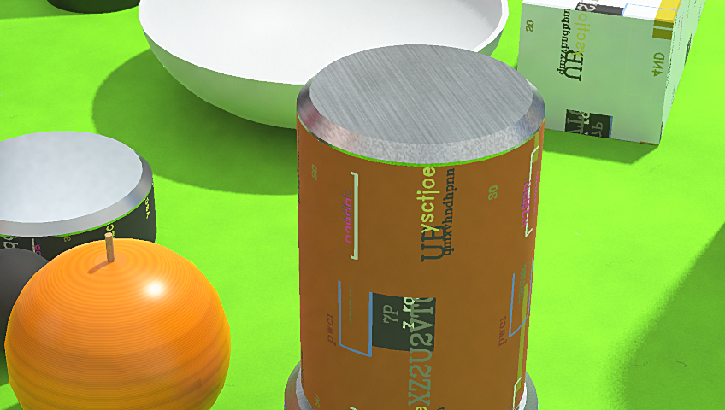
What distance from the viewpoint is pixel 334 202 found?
1.426 ft

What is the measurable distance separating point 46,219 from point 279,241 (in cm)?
10.4

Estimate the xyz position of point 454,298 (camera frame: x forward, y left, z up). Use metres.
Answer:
(0.442, -0.027, -0.027)

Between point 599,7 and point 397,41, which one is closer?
point 599,7

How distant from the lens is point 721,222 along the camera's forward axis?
2.175ft

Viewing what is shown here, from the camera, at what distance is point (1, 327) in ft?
1.819

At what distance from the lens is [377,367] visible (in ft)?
1.495

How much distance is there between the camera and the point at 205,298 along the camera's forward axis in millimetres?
508

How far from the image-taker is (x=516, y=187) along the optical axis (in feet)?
1.426

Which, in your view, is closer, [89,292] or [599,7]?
[89,292]

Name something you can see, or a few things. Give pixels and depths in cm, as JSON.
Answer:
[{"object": "can", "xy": [416, 230], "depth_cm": 42.8}]

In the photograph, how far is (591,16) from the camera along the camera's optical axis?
70.0cm

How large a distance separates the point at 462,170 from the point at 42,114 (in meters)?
0.379

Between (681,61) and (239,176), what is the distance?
9.52 inches

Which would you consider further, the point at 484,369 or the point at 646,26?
the point at 646,26

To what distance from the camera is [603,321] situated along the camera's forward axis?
1.960 ft

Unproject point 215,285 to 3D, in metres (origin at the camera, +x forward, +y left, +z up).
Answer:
(0.618, 0.060, -0.033)

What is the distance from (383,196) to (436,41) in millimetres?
377
